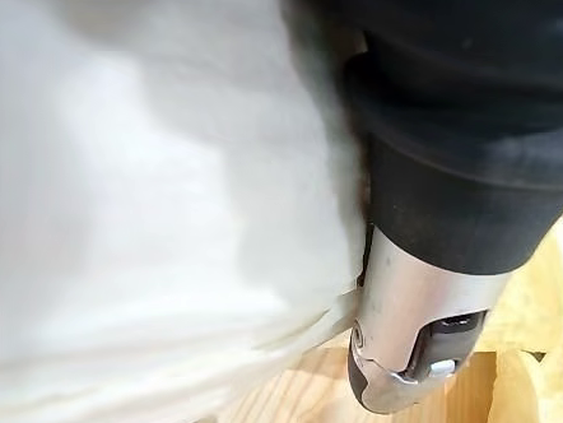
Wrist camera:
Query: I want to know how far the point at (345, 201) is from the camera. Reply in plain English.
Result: Around 0.069 meters.
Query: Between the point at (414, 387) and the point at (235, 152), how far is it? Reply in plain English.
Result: The distance is about 0.062 meters.
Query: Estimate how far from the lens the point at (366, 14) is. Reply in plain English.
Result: The point at (366, 14) sits about 0.059 meters away.
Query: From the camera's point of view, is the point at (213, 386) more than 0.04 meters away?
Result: yes
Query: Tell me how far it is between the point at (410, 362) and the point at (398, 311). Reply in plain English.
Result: They're about 0.014 meters apart.
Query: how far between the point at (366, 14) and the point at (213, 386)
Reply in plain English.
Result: Roughly 0.070 meters in a straight line.
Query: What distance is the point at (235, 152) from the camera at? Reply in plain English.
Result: Roughly 0.064 meters from the viewpoint.
